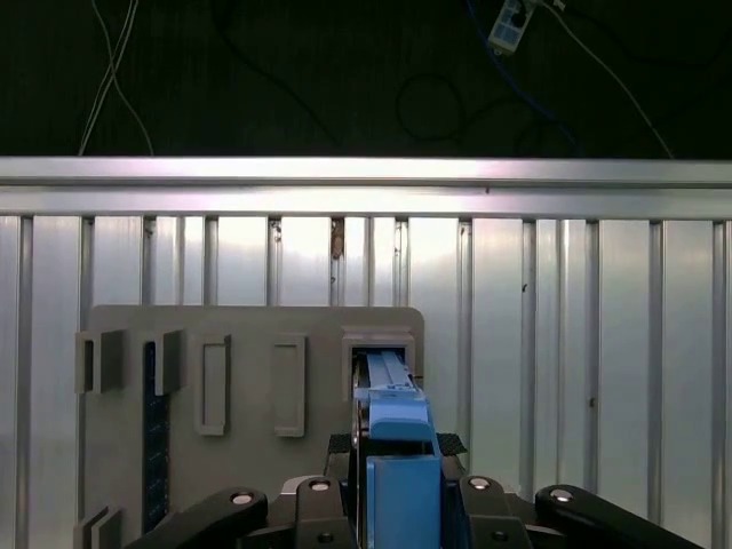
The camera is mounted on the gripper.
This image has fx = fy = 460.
**From the viewpoint of this shot, is the point at [138, 356] under 600 millimeters away?
(A) No
(B) Yes**
B

**distance from camera to the point at [478, 442]?
(A) 156 millimeters
(B) 86 millimeters
(C) 282 millimeters**
C

**the depth at the point at [428, 305]?
(A) 514 millimeters
(B) 285 millimeters**
B

**Please determine how far apart the point at [428, 305] and the point at [191, 468] are.
(A) 177 millimeters
(B) 81 millimeters**
A

**What distance is the point at [191, 468] from the camera at?
(A) 472 millimeters
(B) 161 millimeters
(C) 94 millimeters
(D) 276 millimeters**
D

**For the log: distance between the point at [676, 166] and the point at [138, 356]?
(A) 552 millimeters
(B) 353 millimeters
(C) 1352 millimeters
(D) 864 millimeters**
B

